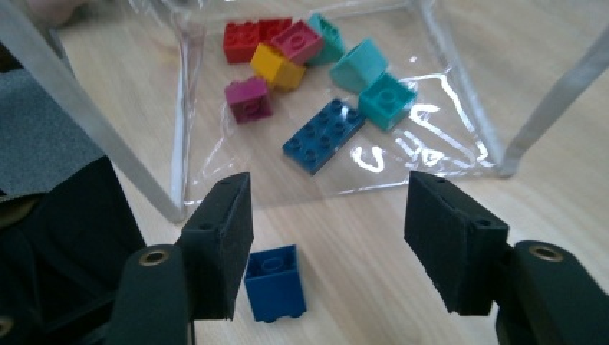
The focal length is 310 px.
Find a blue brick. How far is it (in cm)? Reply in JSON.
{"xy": [276, 282], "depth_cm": 17.5}
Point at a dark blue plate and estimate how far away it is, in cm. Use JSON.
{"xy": [323, 134], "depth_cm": 23.6}
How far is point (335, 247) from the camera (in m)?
0.210
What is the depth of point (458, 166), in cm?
22.9
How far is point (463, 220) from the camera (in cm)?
7.3
